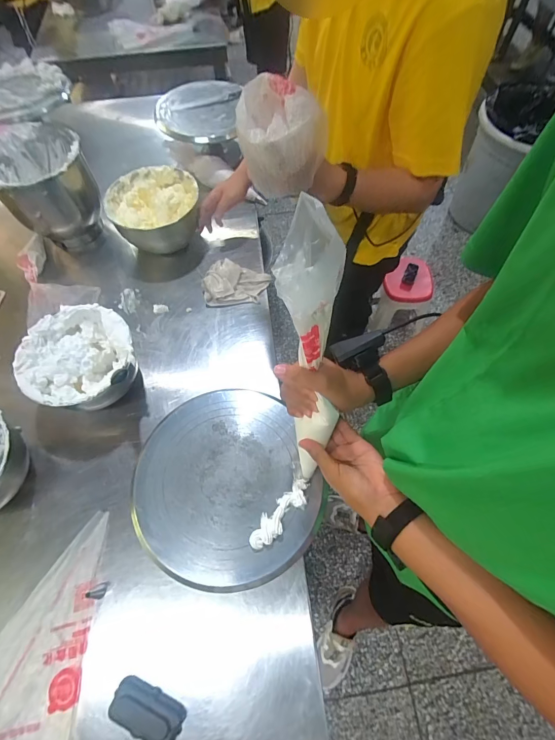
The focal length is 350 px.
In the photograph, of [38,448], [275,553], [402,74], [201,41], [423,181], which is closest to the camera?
[275,553]

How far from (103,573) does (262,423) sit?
0.38 meters

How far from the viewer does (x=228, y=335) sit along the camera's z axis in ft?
2.63

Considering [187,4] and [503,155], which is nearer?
[187,4]

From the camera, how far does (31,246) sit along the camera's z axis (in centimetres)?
85.2

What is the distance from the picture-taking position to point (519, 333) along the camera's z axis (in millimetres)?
296

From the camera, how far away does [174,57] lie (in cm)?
146.2

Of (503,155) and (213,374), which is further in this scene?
(503,155)

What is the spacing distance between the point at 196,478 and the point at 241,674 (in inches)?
12.38

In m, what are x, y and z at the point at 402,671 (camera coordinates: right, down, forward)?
(0.396, 0.957, 1.086)

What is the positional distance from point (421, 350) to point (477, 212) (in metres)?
1.87

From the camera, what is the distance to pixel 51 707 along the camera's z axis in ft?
1.68

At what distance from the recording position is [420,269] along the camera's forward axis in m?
1.46

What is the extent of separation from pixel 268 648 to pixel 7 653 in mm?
405

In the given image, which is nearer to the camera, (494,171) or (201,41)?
(201,41)

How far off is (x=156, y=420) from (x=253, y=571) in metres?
0.36

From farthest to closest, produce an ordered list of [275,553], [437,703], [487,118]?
[487,118] → [437,703] → [275,553]

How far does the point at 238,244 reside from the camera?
3.041ft

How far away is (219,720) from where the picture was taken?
1.646 feet

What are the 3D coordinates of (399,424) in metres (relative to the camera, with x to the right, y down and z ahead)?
(0.156, 0.070, 0.440)

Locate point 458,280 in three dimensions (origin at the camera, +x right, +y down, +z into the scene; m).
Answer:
(0.938, -0.466, 1.789)

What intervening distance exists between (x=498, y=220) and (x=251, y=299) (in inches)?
22.04

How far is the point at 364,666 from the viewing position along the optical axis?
109.3 centimetres
